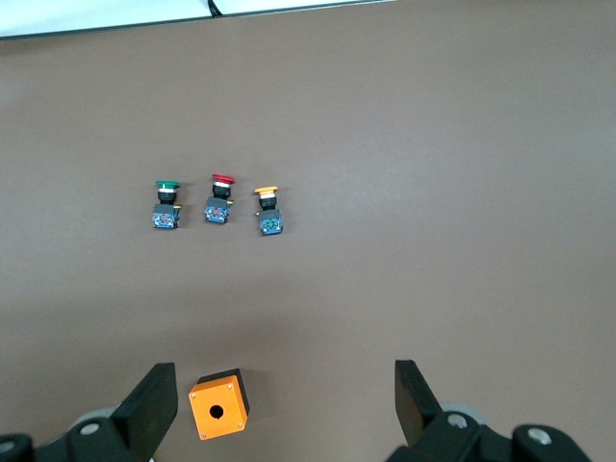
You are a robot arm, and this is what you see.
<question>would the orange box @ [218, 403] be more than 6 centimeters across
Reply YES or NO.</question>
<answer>YES</answer>
